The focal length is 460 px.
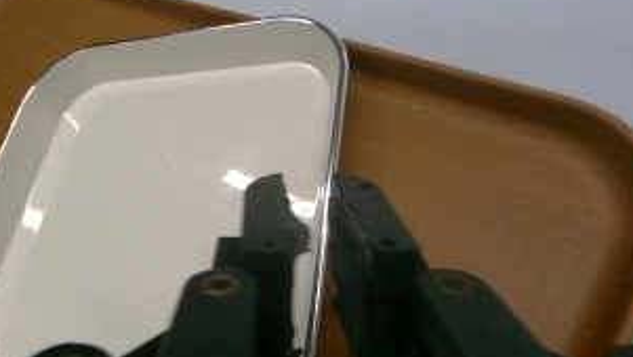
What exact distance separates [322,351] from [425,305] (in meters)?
0.070

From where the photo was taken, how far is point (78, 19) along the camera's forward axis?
0.245m

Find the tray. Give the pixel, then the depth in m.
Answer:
(505, 177), 0.142 m

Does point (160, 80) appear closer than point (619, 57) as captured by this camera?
No

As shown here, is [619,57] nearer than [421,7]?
Yes

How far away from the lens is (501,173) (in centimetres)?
14.3

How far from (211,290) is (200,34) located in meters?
0.145

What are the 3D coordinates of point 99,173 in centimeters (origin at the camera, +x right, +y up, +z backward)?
(-9.3, 0.2, -18.7)

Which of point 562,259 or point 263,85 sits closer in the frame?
point 562,259

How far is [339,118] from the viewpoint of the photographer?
0.144 meters

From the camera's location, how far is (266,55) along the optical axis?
185 mm

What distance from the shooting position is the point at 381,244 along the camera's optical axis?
7.8cm

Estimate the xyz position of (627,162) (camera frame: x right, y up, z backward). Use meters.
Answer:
(0.081, 0.004, -0.129)

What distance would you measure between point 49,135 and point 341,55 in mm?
139

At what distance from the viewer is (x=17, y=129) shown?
19.1 cm

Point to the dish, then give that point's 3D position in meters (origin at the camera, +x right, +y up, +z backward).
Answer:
[160, 177], at (-0.062, 0.000, -0.178)

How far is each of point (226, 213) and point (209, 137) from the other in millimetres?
35

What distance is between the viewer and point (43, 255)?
0.176m

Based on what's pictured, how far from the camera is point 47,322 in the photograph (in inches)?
6.34
